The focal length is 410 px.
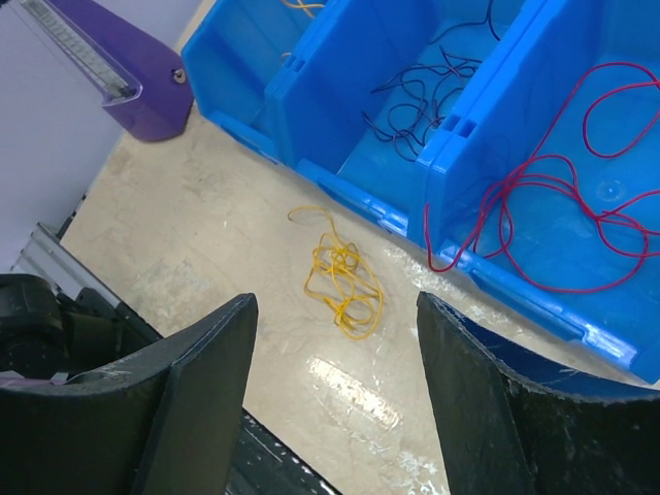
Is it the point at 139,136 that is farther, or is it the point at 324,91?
the point at 139,136

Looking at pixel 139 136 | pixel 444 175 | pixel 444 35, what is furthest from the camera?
pixel 139 136

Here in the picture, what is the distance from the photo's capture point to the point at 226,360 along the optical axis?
110mm

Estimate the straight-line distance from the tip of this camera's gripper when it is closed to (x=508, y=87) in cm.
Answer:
17.6

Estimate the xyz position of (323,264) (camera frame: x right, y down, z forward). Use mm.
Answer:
(-14, 10, 384)

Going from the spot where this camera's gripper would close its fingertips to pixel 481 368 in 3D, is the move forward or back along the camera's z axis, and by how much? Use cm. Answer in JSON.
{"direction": "back", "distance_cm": 6.8}

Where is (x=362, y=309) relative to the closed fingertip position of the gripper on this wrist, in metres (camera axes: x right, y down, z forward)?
(0.022, 0.031, 0.205)

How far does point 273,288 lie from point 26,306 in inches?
8.66

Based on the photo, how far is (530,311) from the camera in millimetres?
259

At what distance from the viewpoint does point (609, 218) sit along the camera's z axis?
0.287 m

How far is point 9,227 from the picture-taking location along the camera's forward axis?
0.599 metres

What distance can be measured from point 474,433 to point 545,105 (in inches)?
10.97

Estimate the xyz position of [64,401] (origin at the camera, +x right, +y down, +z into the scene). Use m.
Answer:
(-0.032, 0.017, 0.046)

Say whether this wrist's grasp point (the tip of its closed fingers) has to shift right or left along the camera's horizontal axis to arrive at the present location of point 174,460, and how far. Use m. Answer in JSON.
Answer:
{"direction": "left", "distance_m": 0.030}

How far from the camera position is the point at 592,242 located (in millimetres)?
287

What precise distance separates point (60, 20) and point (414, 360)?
49.5 cm

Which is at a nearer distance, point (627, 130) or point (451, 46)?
point (627, 130)

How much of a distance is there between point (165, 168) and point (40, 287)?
0.712ft

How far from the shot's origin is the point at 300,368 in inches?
14.27

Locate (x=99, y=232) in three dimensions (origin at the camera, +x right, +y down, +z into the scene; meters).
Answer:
(-0.332, -0.029, 0.560)

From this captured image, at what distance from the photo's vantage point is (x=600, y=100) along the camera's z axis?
31.2 cm

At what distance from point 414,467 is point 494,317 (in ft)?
0.415

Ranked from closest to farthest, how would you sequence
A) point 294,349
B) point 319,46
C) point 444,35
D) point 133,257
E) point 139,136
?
1. point 319,46
2. point 294,349
3. point 444,35
4. point 133,257
5. point 139,136

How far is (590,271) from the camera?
11.13 inches

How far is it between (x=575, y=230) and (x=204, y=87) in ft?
1.226

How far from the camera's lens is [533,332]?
29.0 centimetres

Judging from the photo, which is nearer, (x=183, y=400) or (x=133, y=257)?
(x=183, y=400)
